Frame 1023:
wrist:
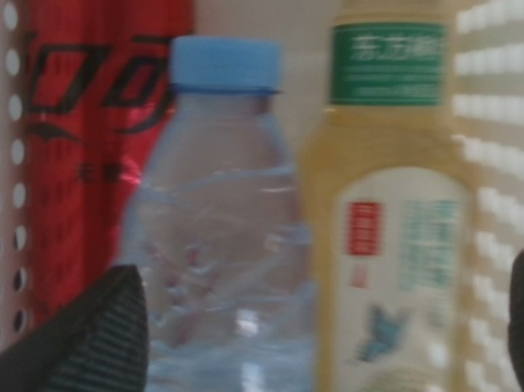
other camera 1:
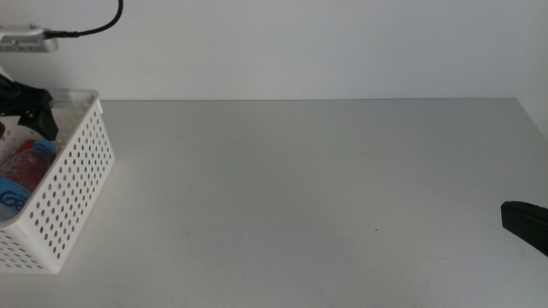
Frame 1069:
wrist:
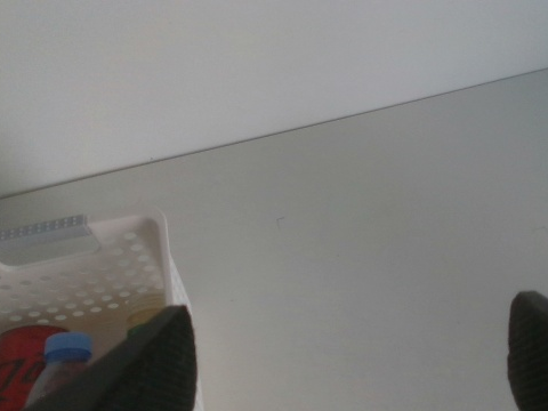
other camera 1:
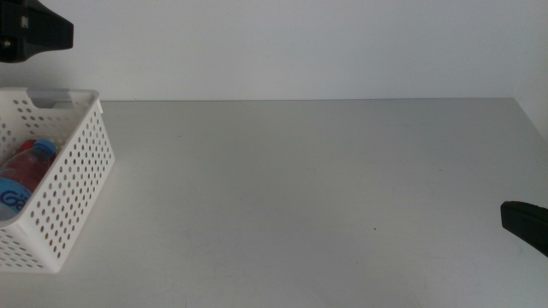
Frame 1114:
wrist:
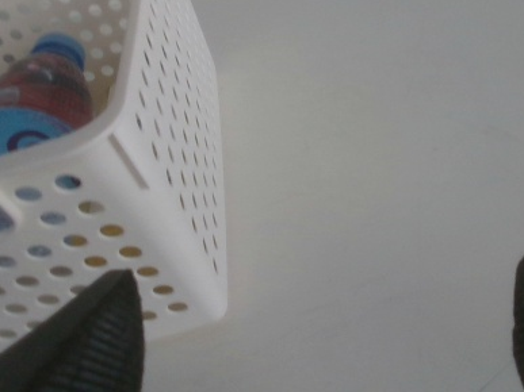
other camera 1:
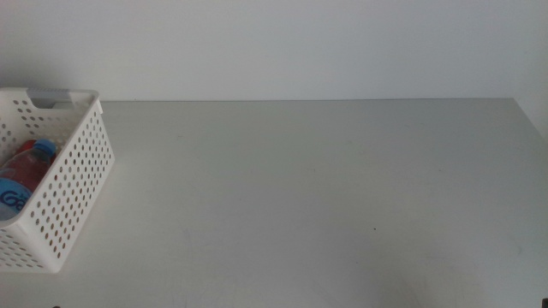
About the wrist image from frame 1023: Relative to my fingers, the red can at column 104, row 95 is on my left.
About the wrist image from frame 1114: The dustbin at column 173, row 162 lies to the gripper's left.
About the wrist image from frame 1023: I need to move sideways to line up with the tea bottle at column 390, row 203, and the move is 2.1 centimetres right.
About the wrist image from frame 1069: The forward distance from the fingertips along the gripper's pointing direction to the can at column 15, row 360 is 24.2 centimetres.
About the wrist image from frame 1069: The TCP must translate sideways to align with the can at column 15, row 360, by 26.1 centimetres left.
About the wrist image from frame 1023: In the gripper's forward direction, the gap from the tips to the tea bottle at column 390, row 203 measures 7.8 centimetres.
